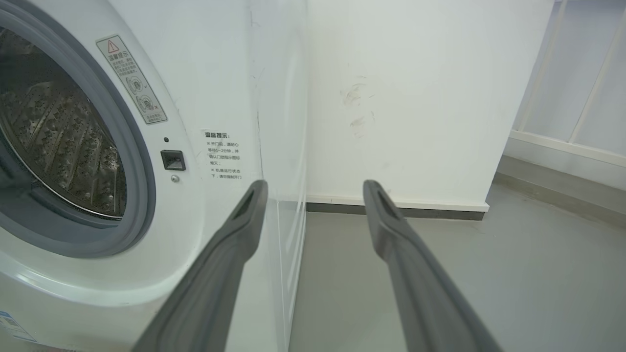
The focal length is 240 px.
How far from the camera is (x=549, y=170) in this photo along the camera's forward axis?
1.20m

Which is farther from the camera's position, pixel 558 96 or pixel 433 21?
pixel 558 96

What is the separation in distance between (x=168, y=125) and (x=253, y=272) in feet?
0.64

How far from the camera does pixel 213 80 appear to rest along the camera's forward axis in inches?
7.81

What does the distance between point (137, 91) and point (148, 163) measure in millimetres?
79

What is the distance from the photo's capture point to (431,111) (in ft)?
2.61

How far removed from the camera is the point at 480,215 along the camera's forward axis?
0.93m

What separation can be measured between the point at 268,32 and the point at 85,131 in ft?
2.06

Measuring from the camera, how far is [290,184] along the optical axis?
1.439 ft

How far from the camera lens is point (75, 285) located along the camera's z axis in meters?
0.38

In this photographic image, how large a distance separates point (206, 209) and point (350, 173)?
0.71 metres

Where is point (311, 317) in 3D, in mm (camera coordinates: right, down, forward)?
(-2, 360, 595)

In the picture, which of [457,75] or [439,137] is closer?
[457,75]

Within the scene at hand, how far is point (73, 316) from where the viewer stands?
392 mm

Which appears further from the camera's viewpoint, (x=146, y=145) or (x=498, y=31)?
(x=498, y=31)

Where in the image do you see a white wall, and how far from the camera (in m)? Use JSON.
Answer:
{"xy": [416, 98], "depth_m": 0.783}

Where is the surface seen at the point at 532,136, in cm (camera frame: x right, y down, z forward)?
(114.4, -19.0, 121.3)

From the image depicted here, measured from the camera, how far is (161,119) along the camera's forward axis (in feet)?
0.78
